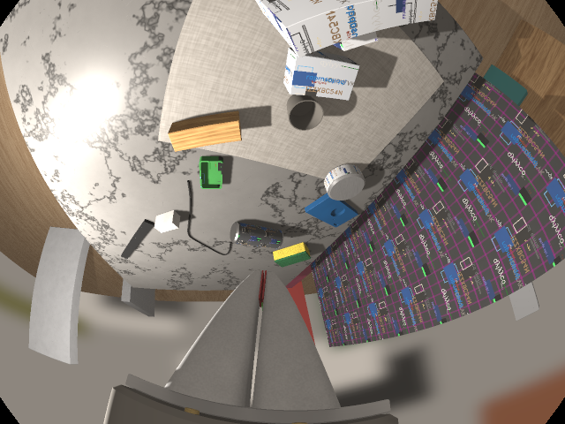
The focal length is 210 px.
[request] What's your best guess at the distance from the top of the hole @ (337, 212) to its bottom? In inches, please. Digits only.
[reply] 0.3
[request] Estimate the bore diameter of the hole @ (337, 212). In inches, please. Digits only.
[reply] 1.6
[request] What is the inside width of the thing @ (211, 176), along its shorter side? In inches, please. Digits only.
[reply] 1.4
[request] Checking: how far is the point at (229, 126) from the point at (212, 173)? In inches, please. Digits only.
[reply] 4.9
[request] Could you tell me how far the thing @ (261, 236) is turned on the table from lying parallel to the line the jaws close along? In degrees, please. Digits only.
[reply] 33
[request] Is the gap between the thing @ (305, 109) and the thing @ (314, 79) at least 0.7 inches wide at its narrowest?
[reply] No
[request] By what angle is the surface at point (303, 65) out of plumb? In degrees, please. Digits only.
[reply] 90
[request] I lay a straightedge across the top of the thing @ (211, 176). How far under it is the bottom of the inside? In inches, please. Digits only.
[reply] 0.4
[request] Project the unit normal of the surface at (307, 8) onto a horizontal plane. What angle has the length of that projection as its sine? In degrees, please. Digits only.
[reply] 69
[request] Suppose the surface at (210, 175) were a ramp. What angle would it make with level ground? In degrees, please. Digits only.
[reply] 0
